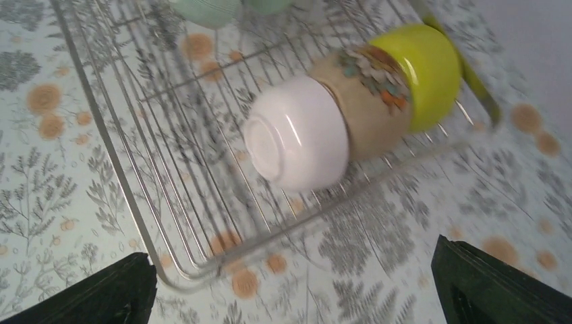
Of the two, the white bowl near (x=297, y=142) and the rack near (x=101, y=128), which is closest to the camera?
the white bowl
pixel (x=472, y=148) further from lens than pixel (x=207, y=273)
yes
Estimate depth: pixel (x=93, y=230). I need it in millimetres.
~316 millimetres
For this image, is the camera closer to pixel (x=546, y=181) or not, when compared with pixel (x=339, y=79)?
no
Tell me the distance between the camera and pixel (x=411, y=280). I need it in millimetres.
~315 millimetres
